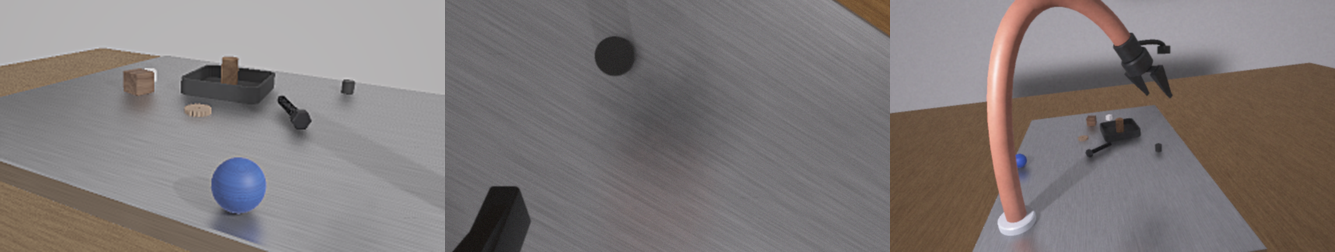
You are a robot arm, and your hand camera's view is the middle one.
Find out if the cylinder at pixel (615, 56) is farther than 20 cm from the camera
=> yes
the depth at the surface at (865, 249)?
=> roughly 34.7 cm
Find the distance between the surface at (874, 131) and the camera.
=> roughly 33.4 cm
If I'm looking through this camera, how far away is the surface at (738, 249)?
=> roughly 34.7 cm
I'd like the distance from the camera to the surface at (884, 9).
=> roughly 124.9 cm
